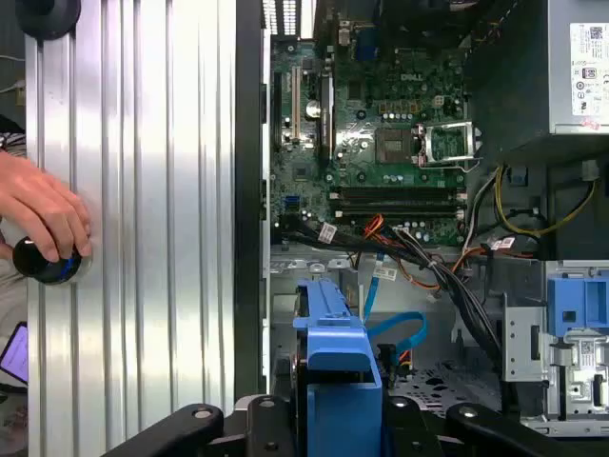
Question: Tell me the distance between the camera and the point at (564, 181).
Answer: Approximately 0.44 metres.

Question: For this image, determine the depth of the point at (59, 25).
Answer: Approximately 0.46 metres.

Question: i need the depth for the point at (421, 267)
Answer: Approximately 0.40 metres.

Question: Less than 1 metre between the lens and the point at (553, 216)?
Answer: Yes.

